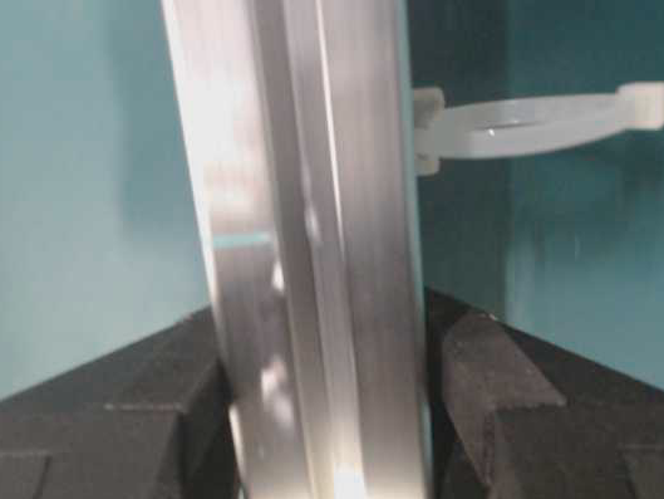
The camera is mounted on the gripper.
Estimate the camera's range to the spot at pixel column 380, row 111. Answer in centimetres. ~10.5cm
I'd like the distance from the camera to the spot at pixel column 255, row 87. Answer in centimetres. ~10.4cm
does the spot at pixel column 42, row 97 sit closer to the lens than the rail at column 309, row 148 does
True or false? false
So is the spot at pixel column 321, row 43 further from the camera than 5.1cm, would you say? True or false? true
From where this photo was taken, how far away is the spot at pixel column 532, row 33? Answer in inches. ~5.8in
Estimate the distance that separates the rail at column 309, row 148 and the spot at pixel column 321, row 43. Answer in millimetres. ~13mm
